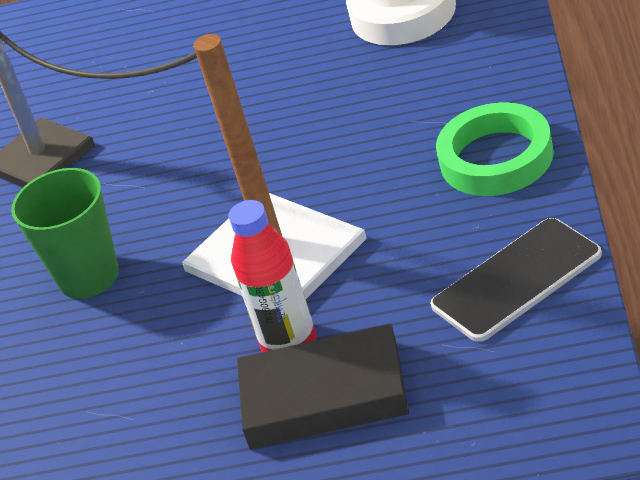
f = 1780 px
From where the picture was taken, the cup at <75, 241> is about 159 cm away.
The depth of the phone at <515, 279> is 153 cm.
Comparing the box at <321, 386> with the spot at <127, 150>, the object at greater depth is the spot at <127, 150>.
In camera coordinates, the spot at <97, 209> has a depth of 159 cm.
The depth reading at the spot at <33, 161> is 180 cm.
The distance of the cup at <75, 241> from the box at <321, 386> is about 28 cm.
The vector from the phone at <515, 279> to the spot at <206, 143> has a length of 40 cm.
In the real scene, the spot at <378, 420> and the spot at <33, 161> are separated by 53 cm, point to point.
